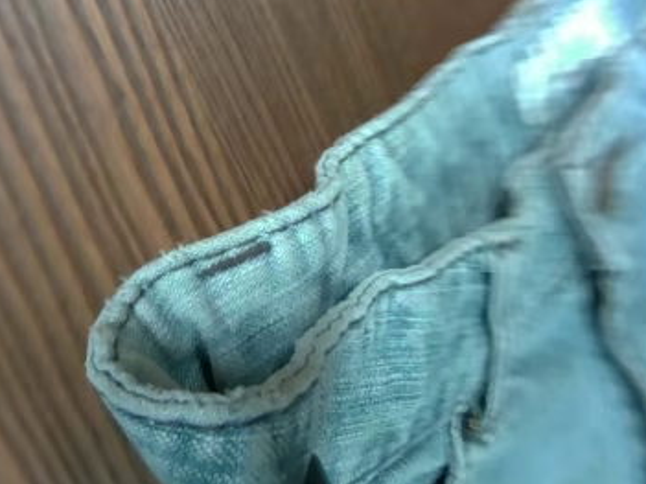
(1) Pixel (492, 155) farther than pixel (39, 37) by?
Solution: 4.9 cm.
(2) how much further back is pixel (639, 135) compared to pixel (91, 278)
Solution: 5.3 cm.
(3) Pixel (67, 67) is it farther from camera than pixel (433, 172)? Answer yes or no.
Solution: No.
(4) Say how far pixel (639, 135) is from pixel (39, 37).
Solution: 18.8 cm.
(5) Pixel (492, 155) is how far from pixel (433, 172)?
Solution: 2.2 cm.
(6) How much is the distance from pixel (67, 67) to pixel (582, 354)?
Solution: 19.2 cm.
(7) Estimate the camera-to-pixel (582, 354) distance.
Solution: 22.0 cm.
